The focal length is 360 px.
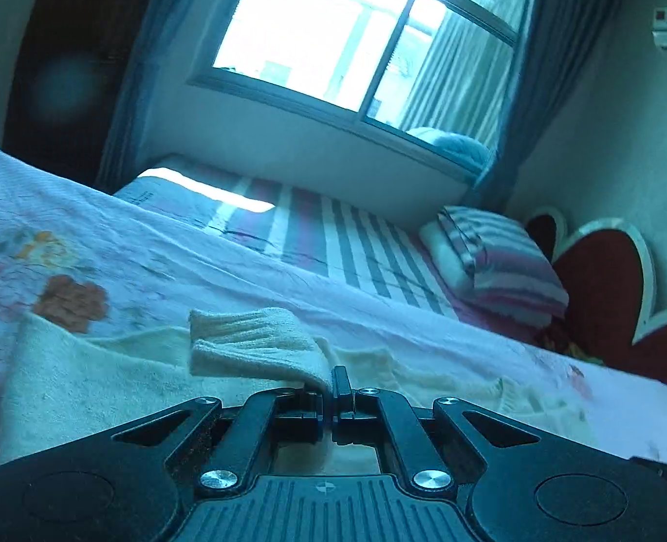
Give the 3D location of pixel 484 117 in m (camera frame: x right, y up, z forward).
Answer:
(1.380, 1.417, 2.938)

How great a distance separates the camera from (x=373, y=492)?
5.8 centimetres

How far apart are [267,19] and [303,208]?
3.465ft

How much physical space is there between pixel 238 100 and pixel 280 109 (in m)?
0.21

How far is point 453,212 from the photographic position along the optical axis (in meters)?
1.74

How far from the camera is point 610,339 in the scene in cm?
122.0

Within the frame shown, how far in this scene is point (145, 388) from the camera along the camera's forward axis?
168 mm

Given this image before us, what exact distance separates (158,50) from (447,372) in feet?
5.79

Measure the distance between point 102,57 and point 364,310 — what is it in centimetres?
196.7

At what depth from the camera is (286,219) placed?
140.6 centimetres

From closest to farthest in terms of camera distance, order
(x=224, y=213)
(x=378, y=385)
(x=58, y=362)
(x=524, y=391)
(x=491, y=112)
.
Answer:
(x=58, y=362) → (x=378, y=385) → (x=524, y=391) → (x=224, y=213) → (x=491, y=112)

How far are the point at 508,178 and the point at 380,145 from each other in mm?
746

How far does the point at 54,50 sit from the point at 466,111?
127.34 inches

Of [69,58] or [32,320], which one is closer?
[32,320]

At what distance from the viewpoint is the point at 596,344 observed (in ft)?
4.20

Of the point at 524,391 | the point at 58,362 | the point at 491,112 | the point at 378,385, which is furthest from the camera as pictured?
the point at 491,112

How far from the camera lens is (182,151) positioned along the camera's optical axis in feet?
5.50

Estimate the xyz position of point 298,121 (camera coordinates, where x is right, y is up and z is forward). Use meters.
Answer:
(-0.170, 0.748, 1.714)

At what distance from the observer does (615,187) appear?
1.44 meters

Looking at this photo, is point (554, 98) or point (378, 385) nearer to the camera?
point (378, 385)

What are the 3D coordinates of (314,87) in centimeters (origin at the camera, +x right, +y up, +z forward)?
(-9.7, 97.1, 176.2)

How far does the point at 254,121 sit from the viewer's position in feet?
5.52

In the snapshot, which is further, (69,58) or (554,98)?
(554,98)
